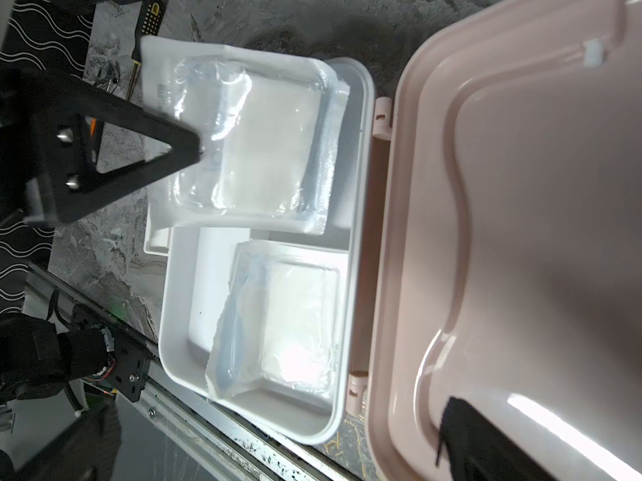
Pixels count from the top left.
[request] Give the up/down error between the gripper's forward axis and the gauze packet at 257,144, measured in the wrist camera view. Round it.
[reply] up 4 cm
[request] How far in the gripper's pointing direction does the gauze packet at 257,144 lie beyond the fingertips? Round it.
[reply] approximately 13 cm
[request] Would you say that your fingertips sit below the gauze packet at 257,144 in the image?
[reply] yes
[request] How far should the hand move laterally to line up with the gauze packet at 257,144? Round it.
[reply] left 2 cm
